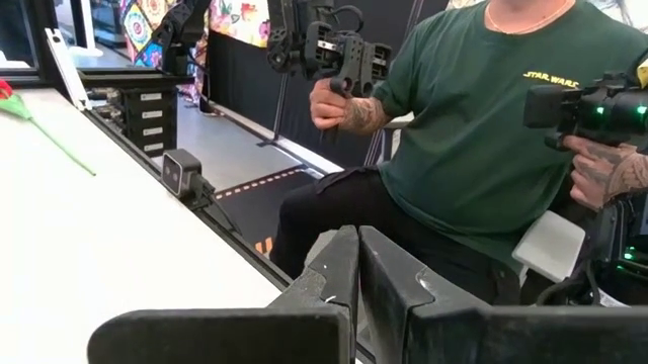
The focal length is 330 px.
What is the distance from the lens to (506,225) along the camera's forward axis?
2.012 feet

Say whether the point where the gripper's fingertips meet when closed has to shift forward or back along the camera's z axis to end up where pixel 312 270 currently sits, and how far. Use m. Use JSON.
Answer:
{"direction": "back", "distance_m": 0.036}

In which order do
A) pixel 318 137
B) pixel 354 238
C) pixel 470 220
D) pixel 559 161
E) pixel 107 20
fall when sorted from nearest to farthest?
pixel 354 238
pixel 559 161
pixel 470 220
pixel 318 137
pixel 107 20

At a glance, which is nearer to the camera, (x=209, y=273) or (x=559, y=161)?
(x=209, y=273)

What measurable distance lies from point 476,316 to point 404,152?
676mm

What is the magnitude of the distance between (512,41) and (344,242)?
0.56m

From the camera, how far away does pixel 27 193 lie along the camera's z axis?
35.6cm

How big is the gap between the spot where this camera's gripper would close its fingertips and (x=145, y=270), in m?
0.27

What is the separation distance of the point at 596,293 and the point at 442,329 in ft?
1.28

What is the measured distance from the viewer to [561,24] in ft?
1.59

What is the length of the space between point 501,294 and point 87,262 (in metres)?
0.66

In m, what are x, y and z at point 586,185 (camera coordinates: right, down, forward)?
(0.286, 0.000, 0.358)

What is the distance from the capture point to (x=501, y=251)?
0.63 meters

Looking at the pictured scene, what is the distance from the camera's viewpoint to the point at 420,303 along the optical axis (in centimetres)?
5.9

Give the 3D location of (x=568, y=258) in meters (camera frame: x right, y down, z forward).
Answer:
(0.434, 0.132, 0.584)

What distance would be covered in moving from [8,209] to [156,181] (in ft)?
0.47

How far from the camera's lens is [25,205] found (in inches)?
13.41

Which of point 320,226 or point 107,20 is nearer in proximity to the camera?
point 320,226

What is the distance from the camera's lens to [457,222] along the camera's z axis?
0.64 meters

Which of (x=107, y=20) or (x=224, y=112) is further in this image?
(x=107, y=20)

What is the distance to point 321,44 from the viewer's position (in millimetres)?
425

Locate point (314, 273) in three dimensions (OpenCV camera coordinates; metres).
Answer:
(-0.003, 0.019, 0.072)

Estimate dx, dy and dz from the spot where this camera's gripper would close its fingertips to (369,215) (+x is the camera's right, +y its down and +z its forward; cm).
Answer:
(8.6, 5.2, 64.9)

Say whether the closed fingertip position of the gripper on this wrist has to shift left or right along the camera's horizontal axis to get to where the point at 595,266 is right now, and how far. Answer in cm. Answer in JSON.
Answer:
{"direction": "right", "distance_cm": 26.6}

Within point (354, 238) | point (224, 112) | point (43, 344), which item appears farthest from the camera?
point (224, 112)

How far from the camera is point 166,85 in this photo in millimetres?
761

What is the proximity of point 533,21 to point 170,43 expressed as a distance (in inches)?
28.77
